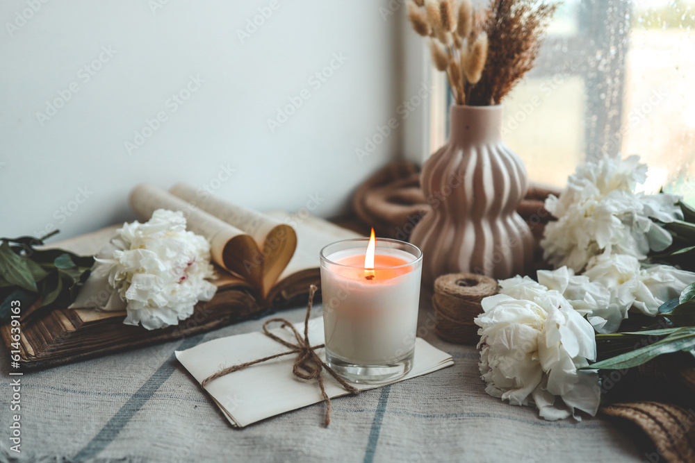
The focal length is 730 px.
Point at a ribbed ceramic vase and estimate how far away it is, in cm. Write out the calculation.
Location: (474, 202)
Endpoints: (471, 271), (477, 106)
Apparent span = √((477 − 471)² + (271 − 106)²) = 165 px
Real span ≈ 15.3 cm
Distance from the camera = focal length × real span / apparent span = 730 × 15.3 / 165 = 67.7 cm
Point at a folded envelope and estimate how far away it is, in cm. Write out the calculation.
Location: (277, 373)
Endpoints: (194, 375), (452, 363)
Apparent span = √((452 − 194)² + (375 − 363)²) = 258 px
Real span ≈ 19.8 cm
Distance from the camera = focal length × real span / apparent span = 730 × 19.8 / 258 = 56.0 cm
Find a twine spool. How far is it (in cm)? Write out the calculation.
Location: (460, 305)
Endpoints: (448, 341), (471, 273)
Apparent span = √((471 − 448)² + (341 − 273)²) = 72 px
Real span ≈ 6.0 cm
Distance from the camera = focal length × real span / apparent span = 730 × 6.0 / 72 = 60.8 cm
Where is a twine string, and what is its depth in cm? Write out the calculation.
Location: (303, 359)
Endpoints: (206, 377), (358, 390)
Apparent span = √((358 − 206)² + (390 − 377)²) = 153 px
Real span ≈ 12.0 cm
Distance from the camera = focal length × real span / apparent span = 730 × 12.0 / 153 = 57.3 cm
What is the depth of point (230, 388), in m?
0.541
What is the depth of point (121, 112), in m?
0.785
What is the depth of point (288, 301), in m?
0.687
